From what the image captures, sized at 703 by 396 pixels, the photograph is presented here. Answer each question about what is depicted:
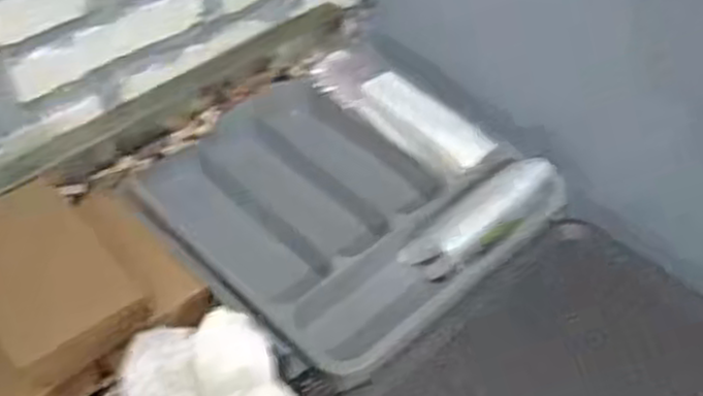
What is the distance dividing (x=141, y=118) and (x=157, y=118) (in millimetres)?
18

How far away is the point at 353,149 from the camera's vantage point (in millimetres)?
858

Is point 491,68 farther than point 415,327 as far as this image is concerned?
Yes

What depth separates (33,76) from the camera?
29.44 inches

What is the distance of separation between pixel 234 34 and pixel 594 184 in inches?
16.39

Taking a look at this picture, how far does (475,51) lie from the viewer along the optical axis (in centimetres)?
87.6

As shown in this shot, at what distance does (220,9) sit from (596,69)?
382 millimetres

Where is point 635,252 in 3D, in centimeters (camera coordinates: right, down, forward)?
(28.2, 5.4, 79.0)

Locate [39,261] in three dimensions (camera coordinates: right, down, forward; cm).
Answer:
(-26.5, 5.4, 69.9)

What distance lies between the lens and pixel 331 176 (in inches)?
33.22

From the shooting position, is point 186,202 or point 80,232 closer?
point 80,232

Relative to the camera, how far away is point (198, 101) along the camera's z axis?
2.923 feet

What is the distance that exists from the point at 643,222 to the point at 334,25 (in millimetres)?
417

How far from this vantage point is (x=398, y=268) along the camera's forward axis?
2.460 feet

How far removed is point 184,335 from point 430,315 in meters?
0.223

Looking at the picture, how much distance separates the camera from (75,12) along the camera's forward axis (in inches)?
29.14

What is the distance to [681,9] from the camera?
0.693 metres

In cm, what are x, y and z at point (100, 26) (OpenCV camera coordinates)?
(-23.5, -16.1, 77.4)

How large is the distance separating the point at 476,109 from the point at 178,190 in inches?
13.10

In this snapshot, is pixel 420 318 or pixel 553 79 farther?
pixel 553 79

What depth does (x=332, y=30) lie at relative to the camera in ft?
3.132
